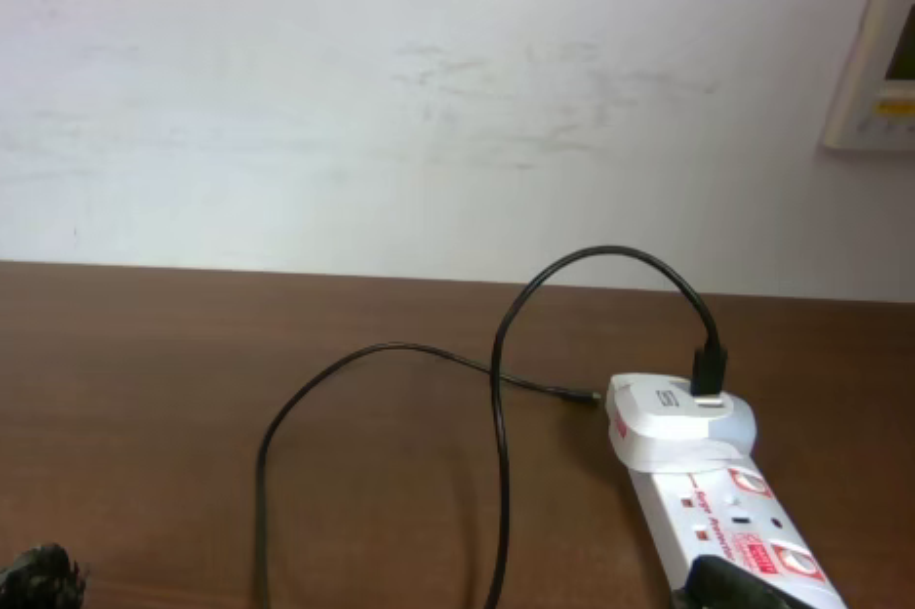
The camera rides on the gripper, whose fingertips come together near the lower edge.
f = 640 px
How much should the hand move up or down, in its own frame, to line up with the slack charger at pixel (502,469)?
down: 152 millimeters

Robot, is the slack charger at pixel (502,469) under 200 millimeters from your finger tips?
no

